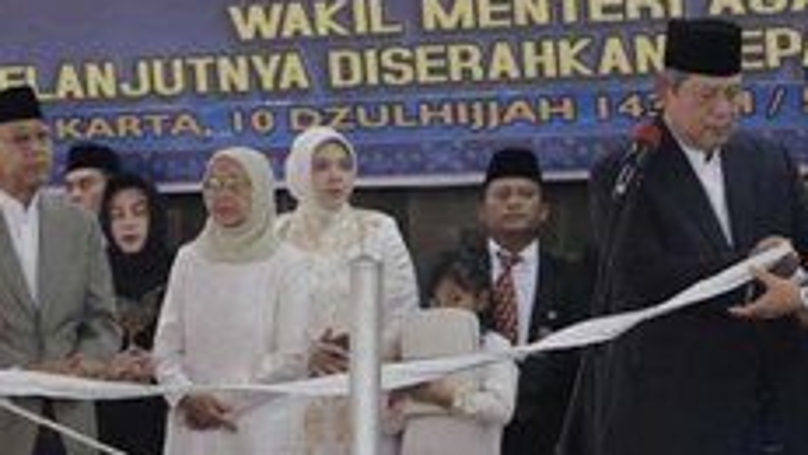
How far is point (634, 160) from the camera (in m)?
7.50
